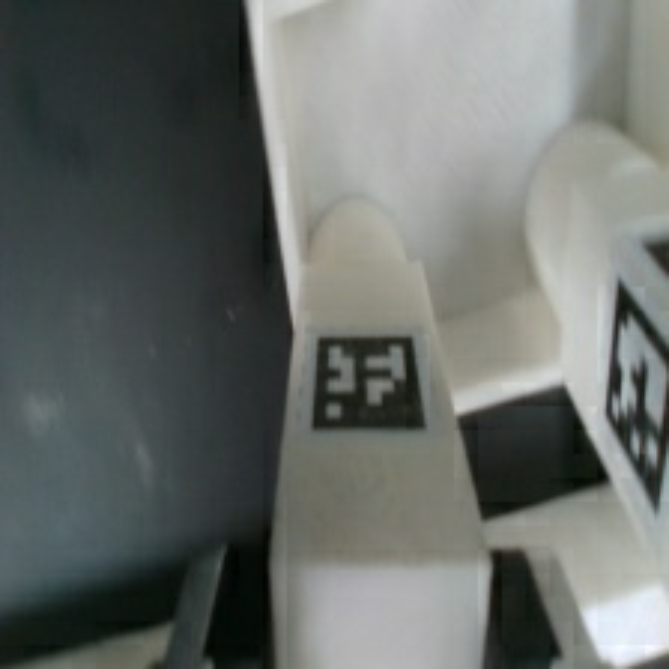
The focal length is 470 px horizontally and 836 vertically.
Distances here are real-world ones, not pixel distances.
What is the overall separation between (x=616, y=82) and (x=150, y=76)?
13.2 cm

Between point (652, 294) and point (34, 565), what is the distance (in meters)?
0.202

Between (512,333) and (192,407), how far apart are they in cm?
10.5

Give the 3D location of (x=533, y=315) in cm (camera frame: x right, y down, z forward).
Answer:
(5.8, -0.2, 14.2)

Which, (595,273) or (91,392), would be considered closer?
(595,273)

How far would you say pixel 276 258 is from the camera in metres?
0.149

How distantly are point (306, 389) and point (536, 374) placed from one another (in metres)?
0.075

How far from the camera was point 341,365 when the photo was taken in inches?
3.35

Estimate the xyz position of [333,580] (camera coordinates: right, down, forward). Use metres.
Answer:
(-0.001, 0.019, 0.063)

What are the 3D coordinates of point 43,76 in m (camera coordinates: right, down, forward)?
(-0.083, -0.040, 0.133)

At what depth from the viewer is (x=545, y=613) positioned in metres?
0.072

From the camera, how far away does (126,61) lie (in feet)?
0.435

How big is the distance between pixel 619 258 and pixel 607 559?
3.24 inches

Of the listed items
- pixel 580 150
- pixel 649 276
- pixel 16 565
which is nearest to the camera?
pixel 649 276

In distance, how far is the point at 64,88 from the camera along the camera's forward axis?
0.134 m

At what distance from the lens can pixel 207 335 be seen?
15.5cm

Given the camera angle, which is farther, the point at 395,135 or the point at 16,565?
the point at 16,565

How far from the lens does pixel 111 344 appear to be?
15.5 cm

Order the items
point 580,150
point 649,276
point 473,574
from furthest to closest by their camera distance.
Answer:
point 580,150
point 649,276
point 473,574

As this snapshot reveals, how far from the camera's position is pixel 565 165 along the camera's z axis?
126 millimetres

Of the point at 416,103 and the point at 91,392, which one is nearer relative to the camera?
the point at 416,103

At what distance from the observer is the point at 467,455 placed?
0.170 m

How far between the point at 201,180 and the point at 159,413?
0.166 feet
